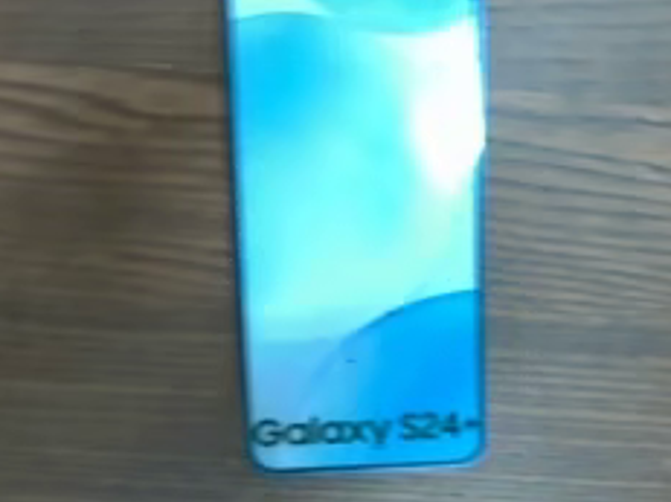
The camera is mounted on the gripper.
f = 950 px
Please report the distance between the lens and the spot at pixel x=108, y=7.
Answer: 11.4 in, roughly.
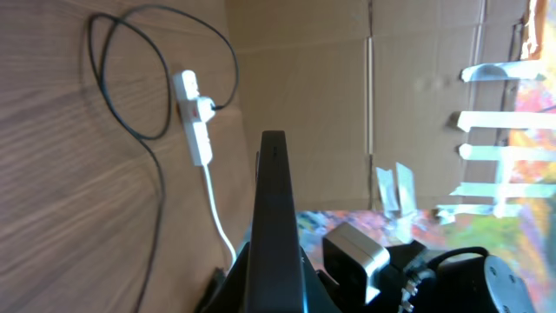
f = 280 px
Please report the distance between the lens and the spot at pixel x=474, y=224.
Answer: 39.5 in, roughly.
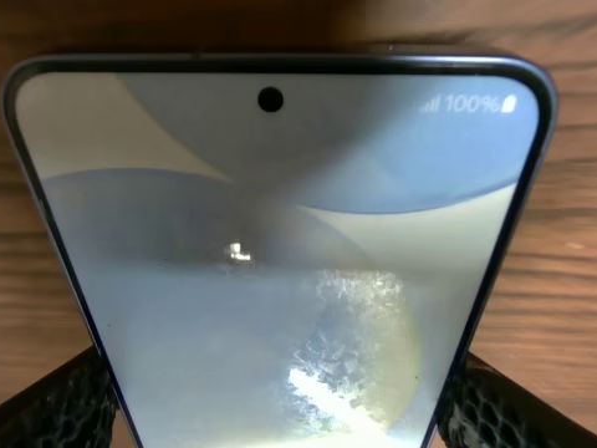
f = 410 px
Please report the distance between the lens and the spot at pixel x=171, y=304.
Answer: 2.9 in, roughly.
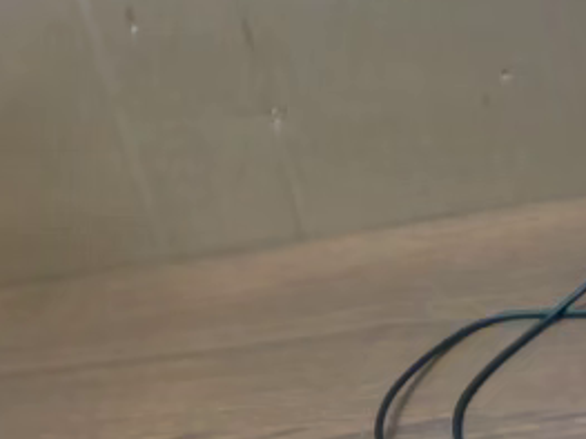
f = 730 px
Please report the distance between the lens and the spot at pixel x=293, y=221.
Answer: 26.6 in, roughly.
